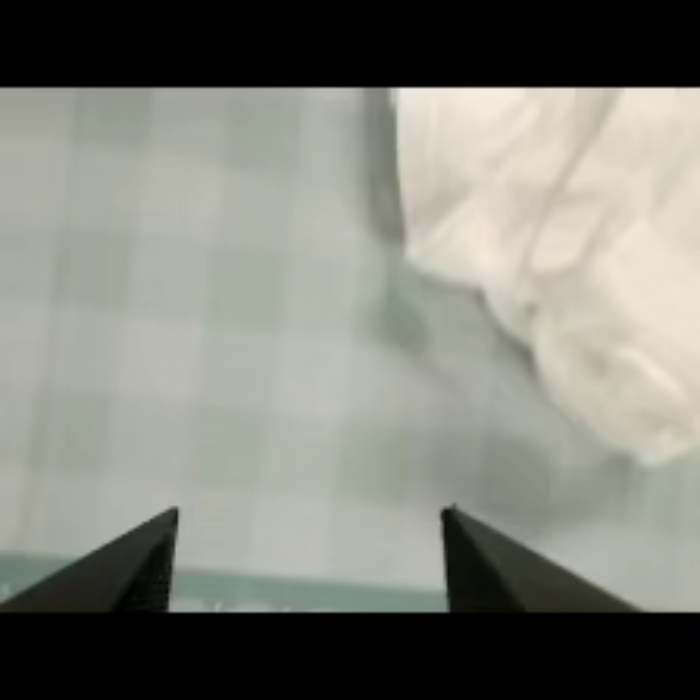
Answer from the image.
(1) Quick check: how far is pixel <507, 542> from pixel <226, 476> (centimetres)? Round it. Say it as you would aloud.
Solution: twenty-two centimetres
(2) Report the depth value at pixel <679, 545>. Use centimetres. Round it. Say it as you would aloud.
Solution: forty centimetres
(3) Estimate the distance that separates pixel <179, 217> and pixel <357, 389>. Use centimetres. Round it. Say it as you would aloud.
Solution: thirteen centimetres
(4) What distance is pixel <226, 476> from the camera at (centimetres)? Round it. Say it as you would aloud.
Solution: thirty-seven centimetres
